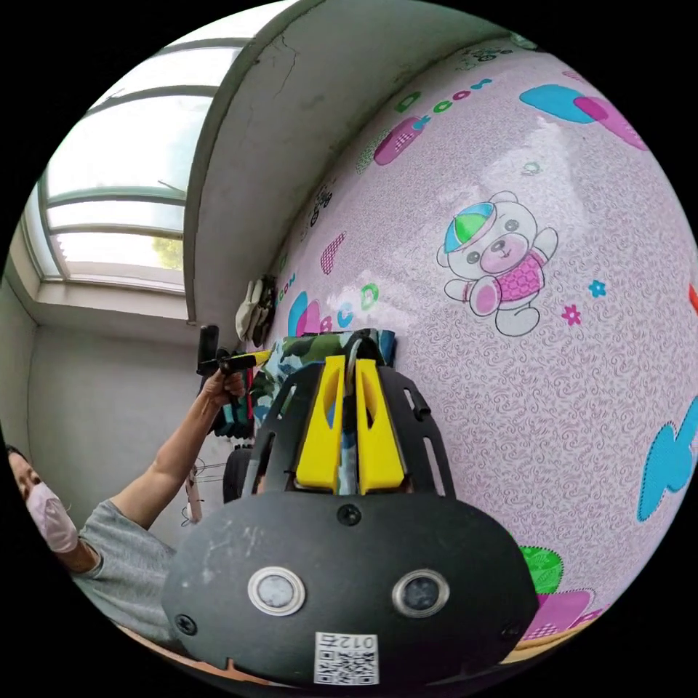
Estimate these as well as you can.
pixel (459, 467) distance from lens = 6.3 inches.
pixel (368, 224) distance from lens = 12.7 inches.
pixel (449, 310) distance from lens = 7.6 inches.
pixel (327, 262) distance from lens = 17.2 inches.
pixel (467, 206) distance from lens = 6.7 inches.
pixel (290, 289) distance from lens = 25.1 inches.
